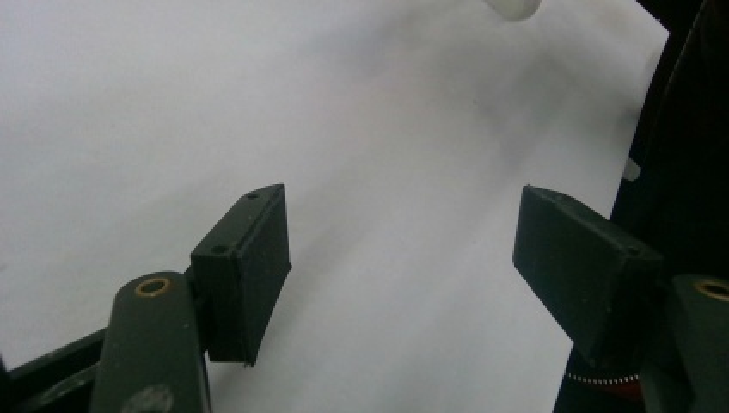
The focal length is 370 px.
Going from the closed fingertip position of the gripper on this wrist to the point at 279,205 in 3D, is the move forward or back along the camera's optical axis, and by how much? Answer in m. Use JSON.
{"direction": "back", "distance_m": 0.018}

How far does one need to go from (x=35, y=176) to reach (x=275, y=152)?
8.3 cm

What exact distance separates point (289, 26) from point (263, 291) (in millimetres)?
166

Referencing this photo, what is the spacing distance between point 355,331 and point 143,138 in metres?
0.11

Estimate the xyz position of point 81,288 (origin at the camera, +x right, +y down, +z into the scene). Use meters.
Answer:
(-0.088, 0.025, 0.116)

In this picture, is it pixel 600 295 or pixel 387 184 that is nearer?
pixel 600 295

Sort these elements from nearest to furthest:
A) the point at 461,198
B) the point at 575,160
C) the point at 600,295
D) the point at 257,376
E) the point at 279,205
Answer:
1. the point at 600,295
2. the point at 279,205
3. the point at 257,376
4. the point at 461,198
5. the point at 575,160

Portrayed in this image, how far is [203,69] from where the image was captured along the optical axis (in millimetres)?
167

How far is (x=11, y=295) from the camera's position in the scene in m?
0.11

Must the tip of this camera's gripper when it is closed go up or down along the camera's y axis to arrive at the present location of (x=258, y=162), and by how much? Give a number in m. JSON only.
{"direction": "up", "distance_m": 0.021}

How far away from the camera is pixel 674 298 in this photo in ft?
0.21

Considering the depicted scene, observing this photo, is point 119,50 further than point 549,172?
No

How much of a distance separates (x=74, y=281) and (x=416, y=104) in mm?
175

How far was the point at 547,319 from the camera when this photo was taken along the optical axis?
0.603 feet

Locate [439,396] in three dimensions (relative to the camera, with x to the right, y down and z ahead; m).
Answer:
(0.029, 0.074, 0.146)

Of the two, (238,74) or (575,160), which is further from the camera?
(575,160)

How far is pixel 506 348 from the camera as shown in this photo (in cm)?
16.7

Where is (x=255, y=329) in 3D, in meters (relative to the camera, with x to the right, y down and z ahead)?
(-0.023, 0.025, 0.077)

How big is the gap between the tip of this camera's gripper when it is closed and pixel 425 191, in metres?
0.08

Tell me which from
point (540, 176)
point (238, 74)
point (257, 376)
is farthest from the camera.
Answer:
point (540, 176)

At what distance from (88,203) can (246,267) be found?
0.299ft

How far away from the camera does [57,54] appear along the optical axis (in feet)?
0.47

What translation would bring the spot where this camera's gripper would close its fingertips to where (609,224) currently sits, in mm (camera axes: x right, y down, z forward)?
(42, 2, -32)

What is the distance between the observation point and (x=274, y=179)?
0.16 meters

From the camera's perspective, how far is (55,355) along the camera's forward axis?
0.06 m

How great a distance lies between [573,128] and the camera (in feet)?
0.88

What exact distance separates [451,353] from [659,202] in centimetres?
22.6
